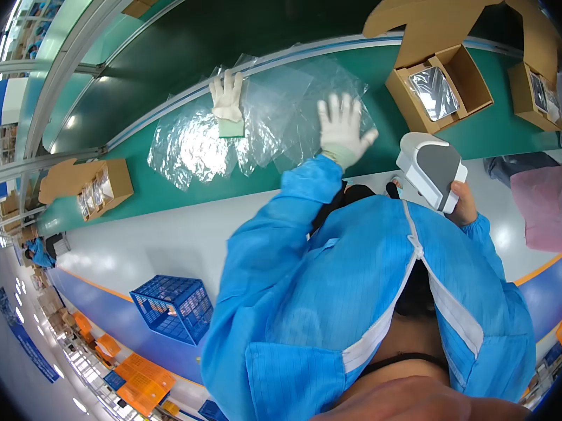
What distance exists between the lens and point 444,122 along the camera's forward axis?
0.991ft

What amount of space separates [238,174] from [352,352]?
491 mm

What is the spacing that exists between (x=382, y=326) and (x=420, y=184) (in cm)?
22.6

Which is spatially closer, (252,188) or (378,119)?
(378,119)

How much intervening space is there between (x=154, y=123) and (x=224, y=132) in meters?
0.304

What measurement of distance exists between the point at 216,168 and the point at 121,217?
2.164 ft

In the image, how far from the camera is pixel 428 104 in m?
1.797

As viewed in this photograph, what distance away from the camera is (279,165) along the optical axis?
0.508 m

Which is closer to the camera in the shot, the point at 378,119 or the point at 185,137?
the point at 378,119

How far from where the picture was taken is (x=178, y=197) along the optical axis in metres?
0.643

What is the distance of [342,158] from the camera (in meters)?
0.413

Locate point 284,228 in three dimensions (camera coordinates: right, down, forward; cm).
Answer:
(0.6, 2.7, 33.7)

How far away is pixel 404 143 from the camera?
301mm

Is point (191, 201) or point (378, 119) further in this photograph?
point (191, 201)

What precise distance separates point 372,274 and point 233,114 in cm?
47.2

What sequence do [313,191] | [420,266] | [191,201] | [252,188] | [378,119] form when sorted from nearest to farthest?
[420,266], [313,191], [378,119], [252,188], [191,201]

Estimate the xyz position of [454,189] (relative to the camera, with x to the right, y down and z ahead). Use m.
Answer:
(0.250, -0.026, 0.235)

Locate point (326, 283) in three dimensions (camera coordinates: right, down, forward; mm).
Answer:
(44, 71, 197)

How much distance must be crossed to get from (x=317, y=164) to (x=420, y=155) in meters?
0.190

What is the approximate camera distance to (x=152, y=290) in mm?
1747

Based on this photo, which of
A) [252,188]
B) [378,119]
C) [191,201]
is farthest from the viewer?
[191,201]

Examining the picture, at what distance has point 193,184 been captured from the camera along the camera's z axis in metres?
0.598

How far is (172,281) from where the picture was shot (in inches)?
73.88
